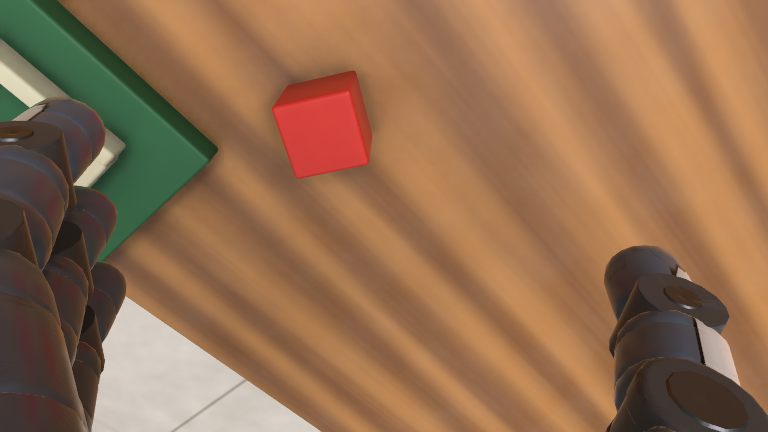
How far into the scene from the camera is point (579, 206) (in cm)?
29.4

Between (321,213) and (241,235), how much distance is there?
0.174 ft

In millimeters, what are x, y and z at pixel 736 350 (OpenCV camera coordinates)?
(245, 93, 349)

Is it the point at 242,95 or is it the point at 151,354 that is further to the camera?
the point at 151,354

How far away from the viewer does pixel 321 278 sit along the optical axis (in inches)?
12.80

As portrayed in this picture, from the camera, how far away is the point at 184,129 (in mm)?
264

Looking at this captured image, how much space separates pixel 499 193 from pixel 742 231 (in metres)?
0.150

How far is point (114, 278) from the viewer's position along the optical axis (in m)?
0.137

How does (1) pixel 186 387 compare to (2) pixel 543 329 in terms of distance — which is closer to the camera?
(2) pixel 543 329

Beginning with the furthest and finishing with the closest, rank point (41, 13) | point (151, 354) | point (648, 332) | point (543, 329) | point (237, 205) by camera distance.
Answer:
point (151, 354) → point (543, 329) → point (237, 205) → point (41, 13) → point (648, 332)

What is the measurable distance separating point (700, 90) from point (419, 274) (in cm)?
18.5

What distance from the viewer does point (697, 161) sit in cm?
27.9

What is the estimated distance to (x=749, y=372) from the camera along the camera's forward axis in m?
0.359

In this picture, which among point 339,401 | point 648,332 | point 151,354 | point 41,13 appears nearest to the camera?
point 648,332

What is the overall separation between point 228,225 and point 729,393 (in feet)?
0.885

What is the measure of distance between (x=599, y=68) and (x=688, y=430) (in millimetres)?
215

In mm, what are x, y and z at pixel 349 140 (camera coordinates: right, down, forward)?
(-16, -36, 236)

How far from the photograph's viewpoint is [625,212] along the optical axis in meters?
0.296

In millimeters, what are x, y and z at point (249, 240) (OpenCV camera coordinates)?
(-84, 15, 311)

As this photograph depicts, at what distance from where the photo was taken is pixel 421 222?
302mm

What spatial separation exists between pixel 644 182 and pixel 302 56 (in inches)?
7.95

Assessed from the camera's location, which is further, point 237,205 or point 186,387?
point 186,387

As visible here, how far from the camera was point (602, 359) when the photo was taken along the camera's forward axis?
0.356 metres
